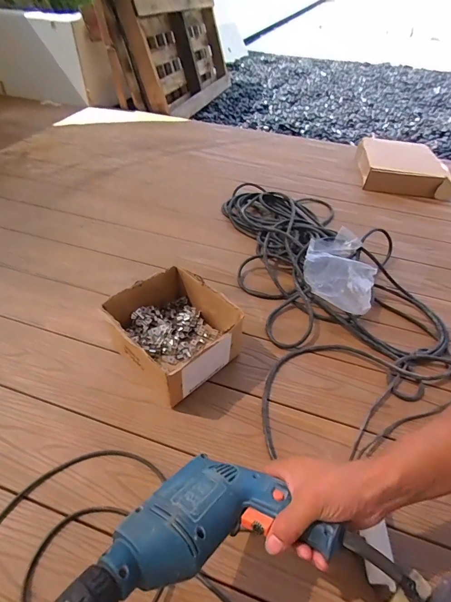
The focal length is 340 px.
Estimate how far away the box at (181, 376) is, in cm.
68.3
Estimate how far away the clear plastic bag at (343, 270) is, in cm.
82.6
